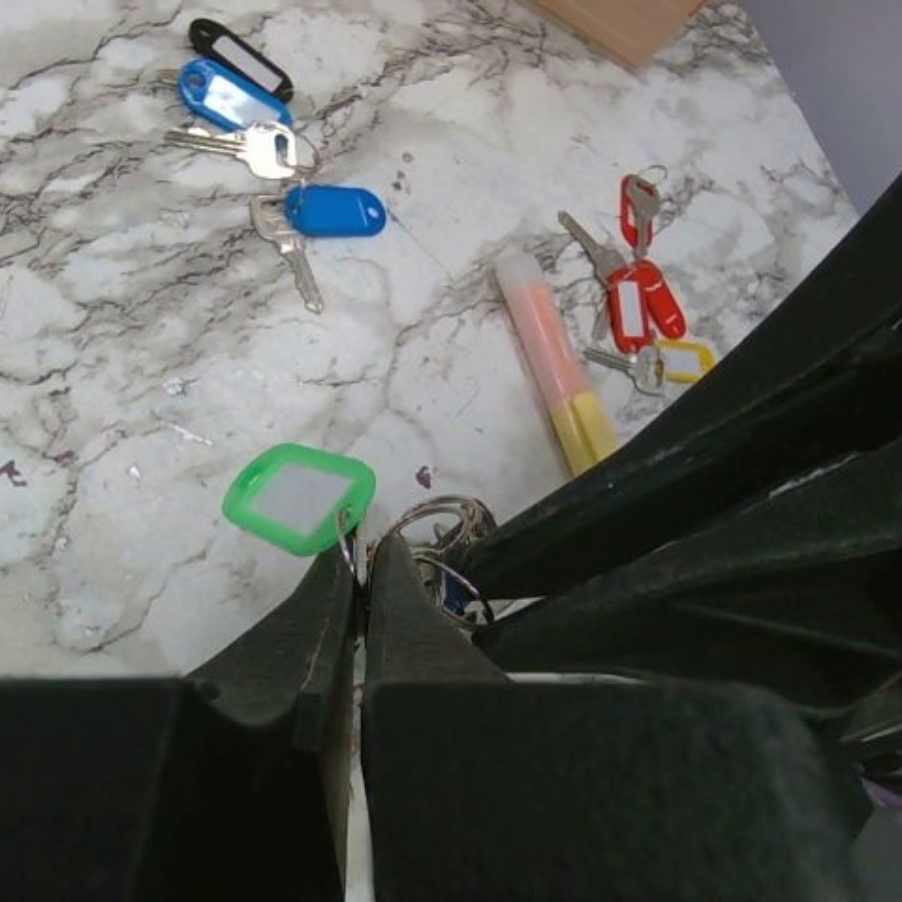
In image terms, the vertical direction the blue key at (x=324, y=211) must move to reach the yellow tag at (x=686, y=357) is down.
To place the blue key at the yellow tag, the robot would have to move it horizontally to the right in the image.
